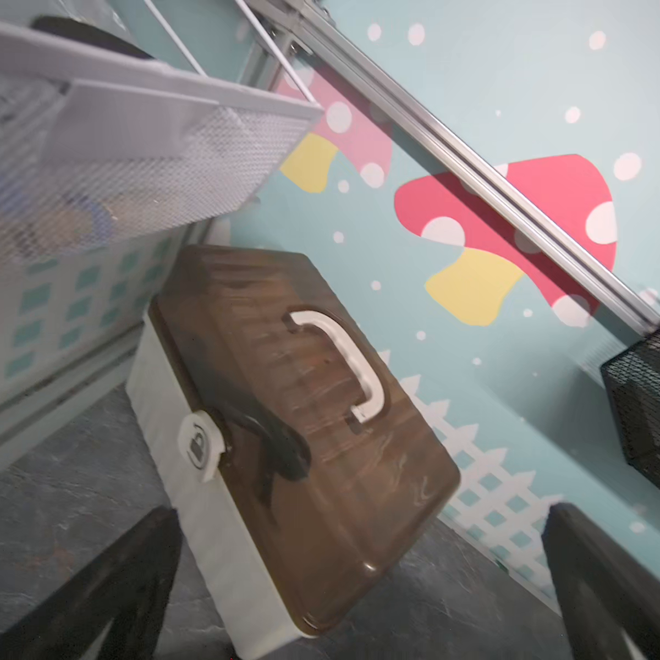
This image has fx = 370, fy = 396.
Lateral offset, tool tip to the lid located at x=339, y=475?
Left: 1.8 cm
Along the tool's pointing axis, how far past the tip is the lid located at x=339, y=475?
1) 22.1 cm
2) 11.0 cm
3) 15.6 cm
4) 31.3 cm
3)
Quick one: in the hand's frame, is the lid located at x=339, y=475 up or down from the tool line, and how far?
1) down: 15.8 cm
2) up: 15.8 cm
1)
